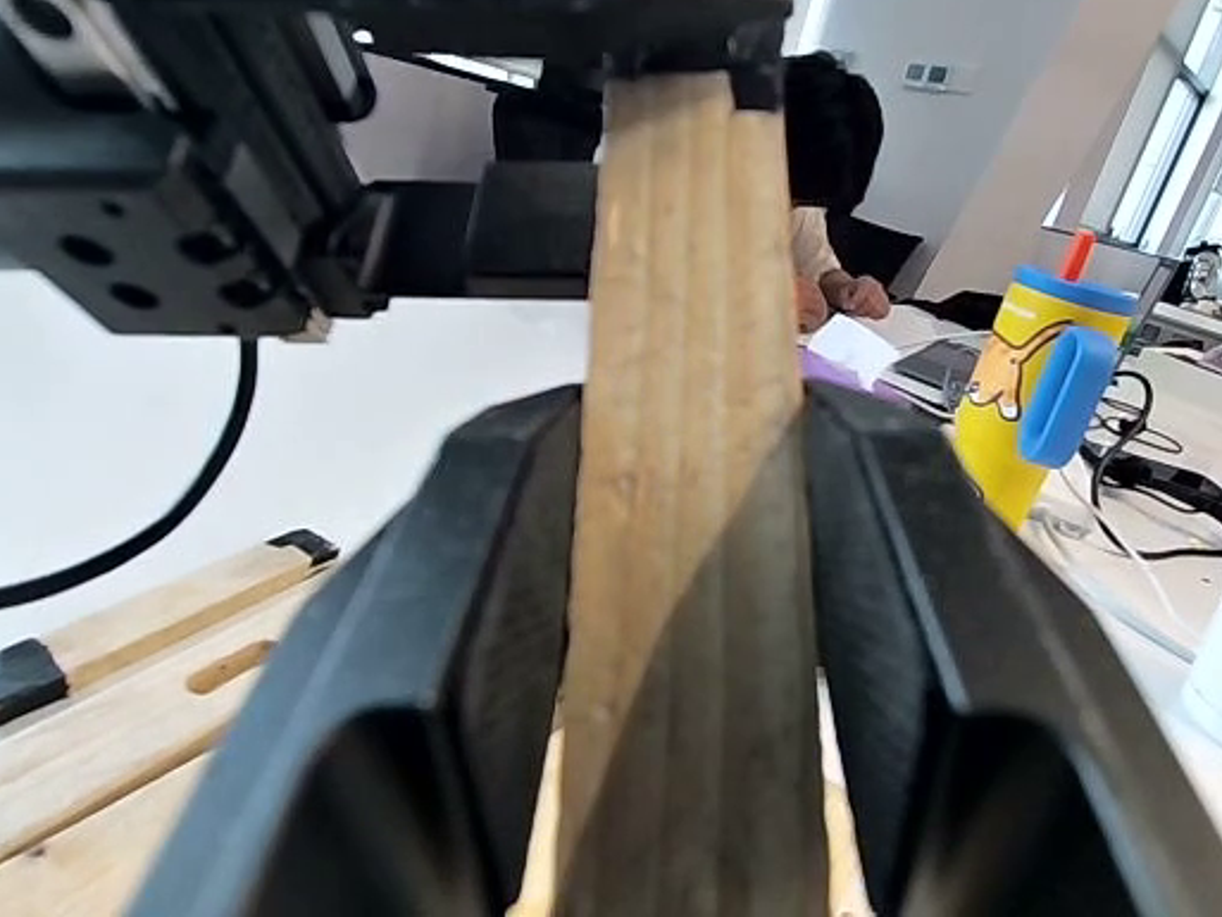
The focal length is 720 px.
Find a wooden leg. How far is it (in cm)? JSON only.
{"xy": [689, 787], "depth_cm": 7.6}
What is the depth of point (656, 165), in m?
0.11
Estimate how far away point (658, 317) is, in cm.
9.9
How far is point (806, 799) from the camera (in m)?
0.08
